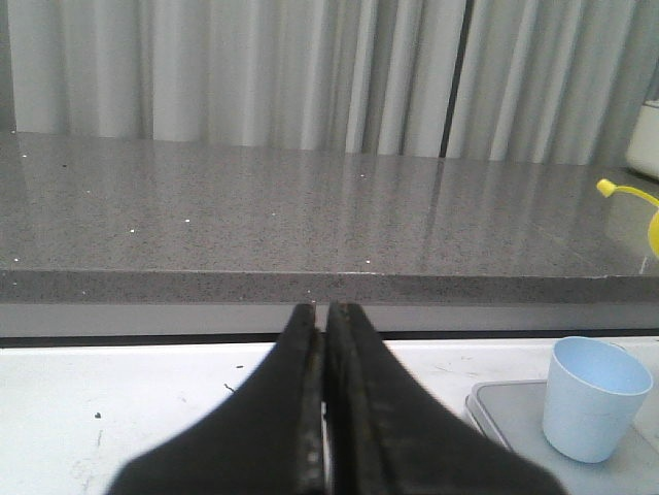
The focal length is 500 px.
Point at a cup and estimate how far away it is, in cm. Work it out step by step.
Position in the image: (580, 402)
Edge pixels: (556, 448), (614, 345)
Apparent span = √((614 - 556)² + (448 - 345)²) = 118 px
Actual span ≈ 10.2 cm
Distance from the camera = focal length · actual span / apparent span = 500 · 10.2 / 118 = 43.2 cm
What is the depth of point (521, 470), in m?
0.06
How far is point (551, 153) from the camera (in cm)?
133.1
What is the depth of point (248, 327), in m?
0.61
